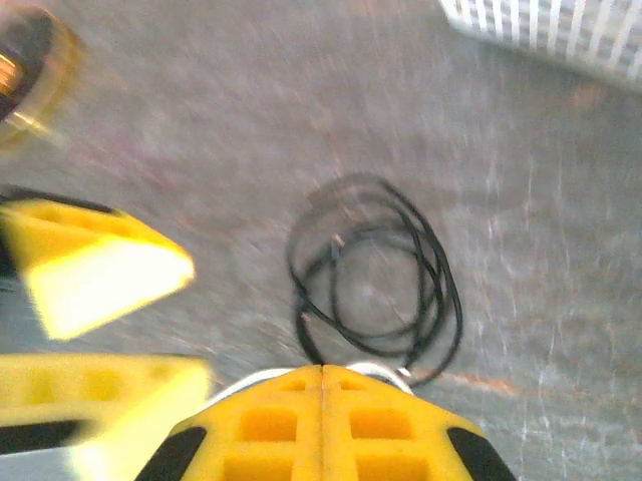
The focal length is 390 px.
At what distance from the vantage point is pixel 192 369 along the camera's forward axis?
106mm

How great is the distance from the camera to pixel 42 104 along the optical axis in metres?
0.362

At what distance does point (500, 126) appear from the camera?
23.2 centimetres

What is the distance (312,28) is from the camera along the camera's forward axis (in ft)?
0.986

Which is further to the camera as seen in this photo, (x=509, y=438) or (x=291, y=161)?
(x=291, y=161)

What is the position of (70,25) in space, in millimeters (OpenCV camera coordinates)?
(-268, -224, 410)

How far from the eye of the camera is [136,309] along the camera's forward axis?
0.278 m

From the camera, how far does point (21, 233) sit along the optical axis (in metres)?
0.135

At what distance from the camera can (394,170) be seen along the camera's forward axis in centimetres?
24.5

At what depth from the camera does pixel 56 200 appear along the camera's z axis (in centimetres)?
15.4

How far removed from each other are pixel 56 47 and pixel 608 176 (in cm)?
46.3

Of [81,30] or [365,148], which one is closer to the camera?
[365,148]

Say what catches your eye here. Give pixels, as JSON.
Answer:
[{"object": "white cable", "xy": [251, 379]}]

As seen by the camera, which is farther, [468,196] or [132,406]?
[468,196]

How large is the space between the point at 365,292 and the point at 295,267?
0.048 meters

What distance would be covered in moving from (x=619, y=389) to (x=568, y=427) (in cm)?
2.9

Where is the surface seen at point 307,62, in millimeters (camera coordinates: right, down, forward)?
(-13, -131, 293)

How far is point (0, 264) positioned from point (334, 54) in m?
0.240
